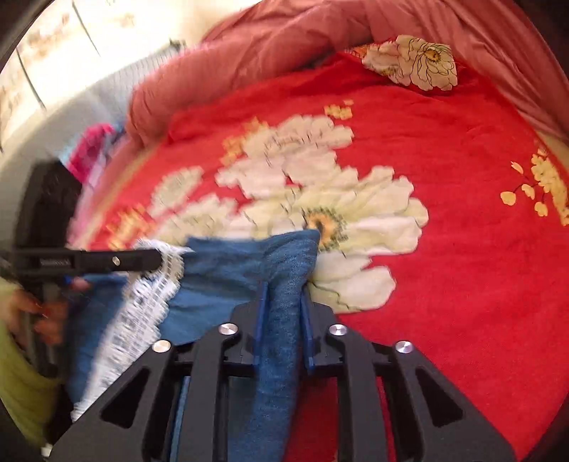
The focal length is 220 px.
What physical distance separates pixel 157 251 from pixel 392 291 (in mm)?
166

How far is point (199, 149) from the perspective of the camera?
0.387 meters

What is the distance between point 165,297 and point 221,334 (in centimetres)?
8.9

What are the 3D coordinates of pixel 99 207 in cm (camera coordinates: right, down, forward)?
(-67.1, -9.6, 58.3)

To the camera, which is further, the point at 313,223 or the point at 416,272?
the point at 313,223

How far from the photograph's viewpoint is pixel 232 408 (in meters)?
0.083

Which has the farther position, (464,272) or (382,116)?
(382,116)

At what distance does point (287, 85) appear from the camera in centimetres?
35.4

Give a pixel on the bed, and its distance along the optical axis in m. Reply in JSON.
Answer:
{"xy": [462, 249], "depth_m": 0.104}

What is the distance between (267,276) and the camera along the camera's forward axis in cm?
12.2

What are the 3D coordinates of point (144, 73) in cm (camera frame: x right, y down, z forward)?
(-99.5, -115.8, 100.3)

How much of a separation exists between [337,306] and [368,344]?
0.155 ft

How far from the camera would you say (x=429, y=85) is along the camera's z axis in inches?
8.04

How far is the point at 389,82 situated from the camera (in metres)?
0.261

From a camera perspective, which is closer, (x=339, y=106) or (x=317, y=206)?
(x=317, y=206)

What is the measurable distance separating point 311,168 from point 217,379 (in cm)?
19.6

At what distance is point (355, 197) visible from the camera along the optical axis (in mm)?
166

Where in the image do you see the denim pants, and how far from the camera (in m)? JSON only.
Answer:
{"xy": [285, 320], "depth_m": 0.100}

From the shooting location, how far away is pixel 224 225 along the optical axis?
8.00 inches
